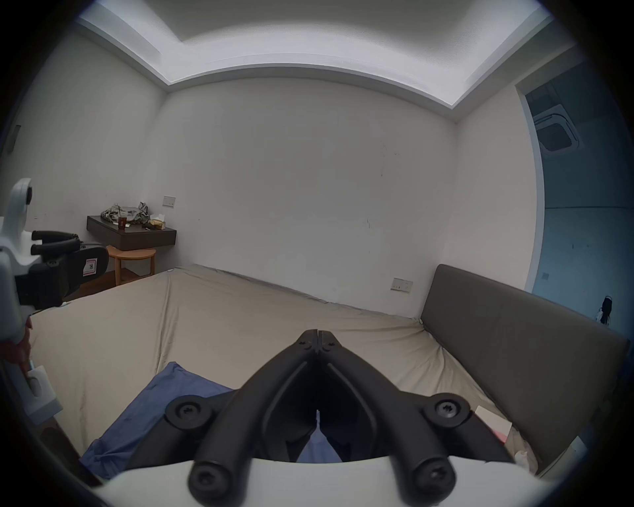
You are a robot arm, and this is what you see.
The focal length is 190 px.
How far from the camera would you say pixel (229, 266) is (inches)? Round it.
Its depth is about 56 in.

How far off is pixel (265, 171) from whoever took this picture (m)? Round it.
1.33 m or so.

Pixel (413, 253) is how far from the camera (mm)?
Its depth is about 1351 mm.

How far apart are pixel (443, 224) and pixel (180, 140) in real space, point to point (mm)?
Somewhere around 2549 mm.

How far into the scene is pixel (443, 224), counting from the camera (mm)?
Depth: 1310 mm.

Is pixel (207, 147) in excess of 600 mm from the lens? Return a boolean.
true

